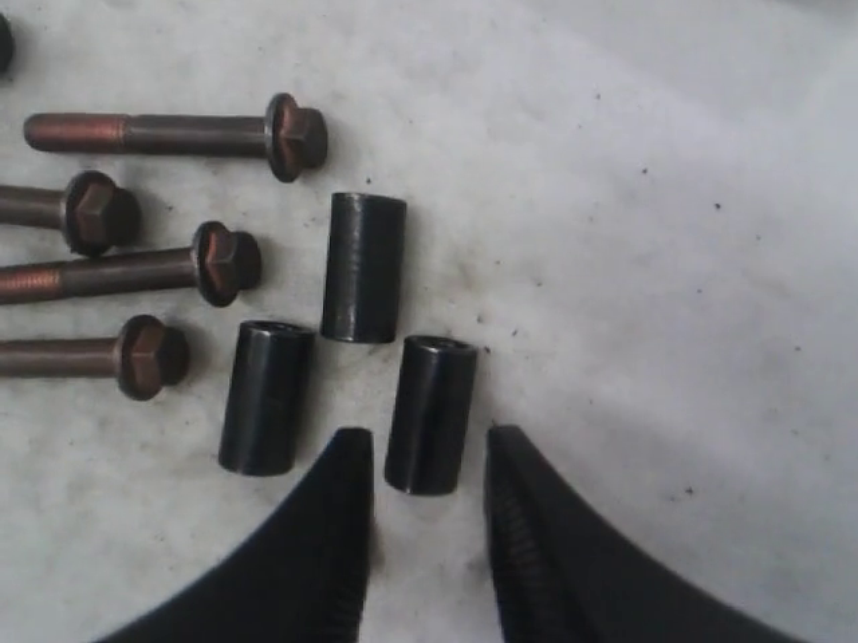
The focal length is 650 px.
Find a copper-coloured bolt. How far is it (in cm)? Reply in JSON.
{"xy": [148, 358], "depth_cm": 15.4}
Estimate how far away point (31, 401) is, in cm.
17.3
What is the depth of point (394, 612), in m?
0.17
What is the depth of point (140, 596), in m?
0.17
